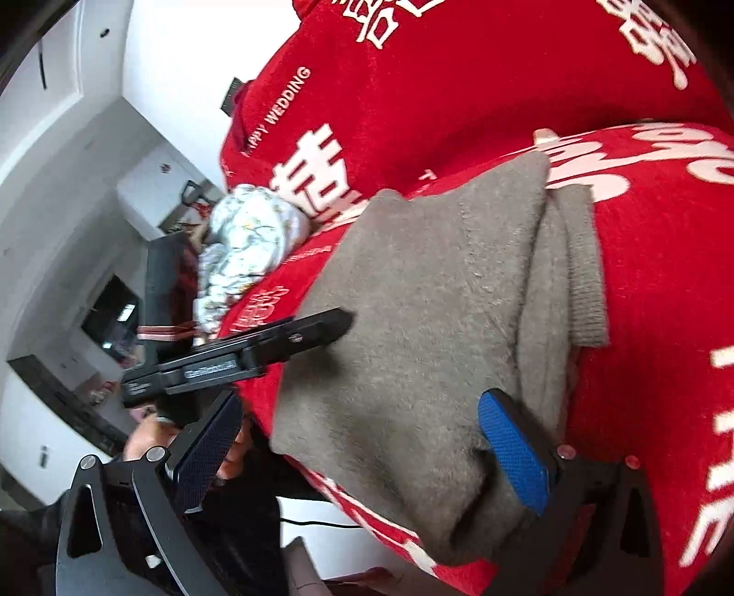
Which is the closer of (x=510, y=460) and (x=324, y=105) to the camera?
(x=510, y=460)

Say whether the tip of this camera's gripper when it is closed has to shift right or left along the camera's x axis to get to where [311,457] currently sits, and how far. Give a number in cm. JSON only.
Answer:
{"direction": "left", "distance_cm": 3.2}

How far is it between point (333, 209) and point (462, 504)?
0.745m

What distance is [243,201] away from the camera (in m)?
0.855

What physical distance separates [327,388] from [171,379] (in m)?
0.094

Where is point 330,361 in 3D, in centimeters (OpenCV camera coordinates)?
(-1.9, 3.1, 17.6)

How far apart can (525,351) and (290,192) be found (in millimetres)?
839

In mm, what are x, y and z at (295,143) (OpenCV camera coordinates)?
(-178, -468, 666)

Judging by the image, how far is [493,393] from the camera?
0.097m

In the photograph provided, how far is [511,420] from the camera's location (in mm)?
80

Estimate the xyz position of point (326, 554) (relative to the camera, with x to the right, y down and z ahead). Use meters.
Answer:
(-0.075, 0.542, 0.459)

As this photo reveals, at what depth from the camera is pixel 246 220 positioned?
0.768 meters

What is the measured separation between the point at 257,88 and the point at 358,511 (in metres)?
0.974

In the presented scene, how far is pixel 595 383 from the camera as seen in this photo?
9.1 centimetres

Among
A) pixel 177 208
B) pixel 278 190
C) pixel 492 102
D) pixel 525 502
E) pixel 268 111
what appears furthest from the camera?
pixel 177 208

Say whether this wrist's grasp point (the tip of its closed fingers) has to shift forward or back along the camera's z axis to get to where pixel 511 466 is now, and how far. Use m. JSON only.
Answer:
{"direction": "back", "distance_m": 0.056}

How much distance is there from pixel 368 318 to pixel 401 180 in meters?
0.470

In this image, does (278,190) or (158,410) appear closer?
(158,410)

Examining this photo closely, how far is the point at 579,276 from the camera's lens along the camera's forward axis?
94 millimetres

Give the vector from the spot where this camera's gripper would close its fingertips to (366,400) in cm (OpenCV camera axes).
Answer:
(0.2, 1.0, 1.5)

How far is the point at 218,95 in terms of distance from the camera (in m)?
0.926

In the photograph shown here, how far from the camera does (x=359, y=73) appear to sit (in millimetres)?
423

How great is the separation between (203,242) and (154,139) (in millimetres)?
2748

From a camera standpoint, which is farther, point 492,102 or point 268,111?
point 268,111

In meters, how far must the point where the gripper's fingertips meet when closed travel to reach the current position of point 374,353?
0.028

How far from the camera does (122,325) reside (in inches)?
120.12

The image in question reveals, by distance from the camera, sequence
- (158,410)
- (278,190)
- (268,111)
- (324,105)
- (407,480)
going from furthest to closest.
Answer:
1. (278,190)
2. (268,111)
3. (324,105)
4. (158,410)
5. (407,480)
